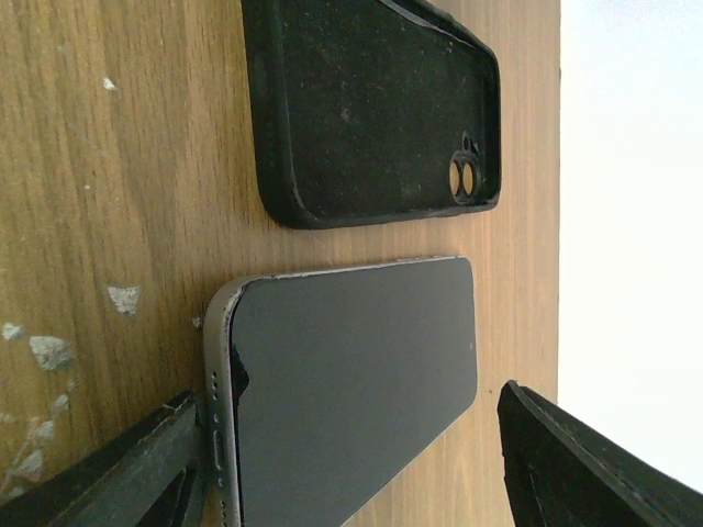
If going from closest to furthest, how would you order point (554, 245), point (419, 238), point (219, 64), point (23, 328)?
1. point (23, 328)
2. point (219, 64)
3. point (419, 238)
4. point (554, 245)

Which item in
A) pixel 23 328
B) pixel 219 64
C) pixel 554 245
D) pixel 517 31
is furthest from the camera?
pixel 554 245

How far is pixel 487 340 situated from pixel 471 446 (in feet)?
0.191

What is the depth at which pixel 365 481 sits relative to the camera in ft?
0.434

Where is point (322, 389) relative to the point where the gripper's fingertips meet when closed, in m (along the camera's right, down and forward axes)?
(-0.009, 0.000, 0.019)

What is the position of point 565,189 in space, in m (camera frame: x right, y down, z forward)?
(0.199, -0.071, 0.401)

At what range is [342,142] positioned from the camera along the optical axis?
5.04 inches

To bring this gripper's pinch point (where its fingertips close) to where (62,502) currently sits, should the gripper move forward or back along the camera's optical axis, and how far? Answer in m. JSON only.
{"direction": "back", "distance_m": 0.040}

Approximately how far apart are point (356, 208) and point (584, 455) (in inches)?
3.56

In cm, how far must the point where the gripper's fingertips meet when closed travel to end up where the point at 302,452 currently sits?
2.4

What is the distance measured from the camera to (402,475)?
0.174 meters

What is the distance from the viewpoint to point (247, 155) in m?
0.106

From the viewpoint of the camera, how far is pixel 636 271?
0.376 meters

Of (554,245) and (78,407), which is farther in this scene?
(554,245)

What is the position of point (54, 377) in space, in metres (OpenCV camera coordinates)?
(-0.052, 0.020, 0.074)

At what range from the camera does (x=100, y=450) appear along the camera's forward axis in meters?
0.069

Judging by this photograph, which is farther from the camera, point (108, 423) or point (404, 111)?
point (404, 111)

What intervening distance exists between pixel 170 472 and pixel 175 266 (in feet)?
0.133

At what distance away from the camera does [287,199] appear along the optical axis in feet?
0.339

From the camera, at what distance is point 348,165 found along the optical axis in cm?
13.1

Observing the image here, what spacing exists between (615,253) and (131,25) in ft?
1.352

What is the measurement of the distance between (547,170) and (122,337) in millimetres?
340

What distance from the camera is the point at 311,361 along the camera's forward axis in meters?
0.111

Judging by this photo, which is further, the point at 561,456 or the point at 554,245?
the point at 554,245

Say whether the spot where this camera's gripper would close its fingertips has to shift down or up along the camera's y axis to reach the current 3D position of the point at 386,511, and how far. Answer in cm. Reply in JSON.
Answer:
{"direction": "down", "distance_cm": 6.2}

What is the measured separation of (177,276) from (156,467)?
0.123 feet

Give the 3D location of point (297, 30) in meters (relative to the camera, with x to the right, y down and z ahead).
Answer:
(-0.015, -0.062, 0.112)
